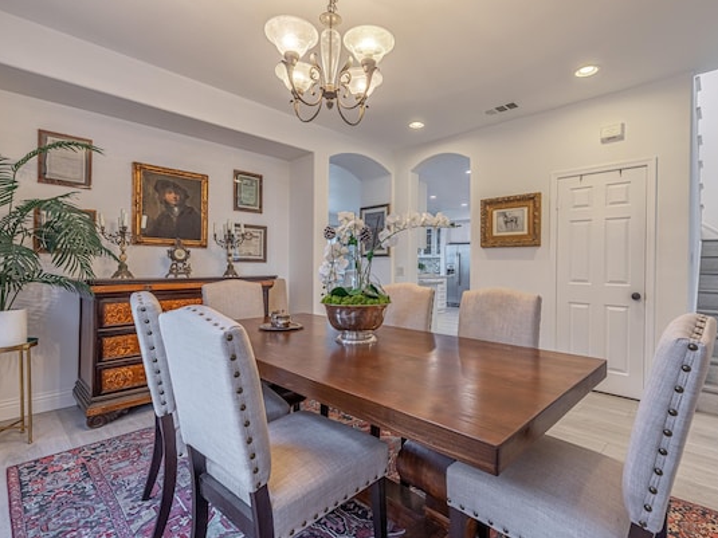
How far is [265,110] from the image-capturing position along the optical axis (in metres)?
3.60

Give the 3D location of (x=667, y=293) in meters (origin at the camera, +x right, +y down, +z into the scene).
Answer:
(2.51, 0.20, 2.88)

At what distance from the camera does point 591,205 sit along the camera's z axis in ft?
10.8

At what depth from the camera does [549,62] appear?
270 cm

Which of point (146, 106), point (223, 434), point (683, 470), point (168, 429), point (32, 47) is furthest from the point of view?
point (146, 106)

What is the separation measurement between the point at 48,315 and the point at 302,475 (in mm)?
2865

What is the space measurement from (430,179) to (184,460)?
5650 millimetres

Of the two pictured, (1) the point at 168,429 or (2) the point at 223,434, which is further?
(1) the point at 168,429

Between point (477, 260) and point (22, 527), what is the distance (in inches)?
152

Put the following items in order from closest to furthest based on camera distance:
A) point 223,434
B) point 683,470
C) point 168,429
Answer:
point 223,434
point 168,429
point 683,470

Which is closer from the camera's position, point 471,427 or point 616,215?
point 471,427

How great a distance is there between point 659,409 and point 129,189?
12.3 ft

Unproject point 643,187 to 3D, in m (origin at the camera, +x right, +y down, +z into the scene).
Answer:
(2.39, -0.69, 2.99)

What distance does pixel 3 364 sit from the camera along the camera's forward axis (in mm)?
2777

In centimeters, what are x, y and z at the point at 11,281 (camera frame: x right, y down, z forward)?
(-217, 8, 239)

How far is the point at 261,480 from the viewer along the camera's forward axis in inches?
38.8

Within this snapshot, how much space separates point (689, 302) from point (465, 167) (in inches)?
143

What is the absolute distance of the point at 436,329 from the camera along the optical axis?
6216mm

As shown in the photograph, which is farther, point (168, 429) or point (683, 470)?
point (683, 470)

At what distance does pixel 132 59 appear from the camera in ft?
9.22

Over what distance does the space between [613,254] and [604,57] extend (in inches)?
62.5

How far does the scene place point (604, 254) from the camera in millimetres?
3204

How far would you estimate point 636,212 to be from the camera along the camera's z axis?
3.03 metres
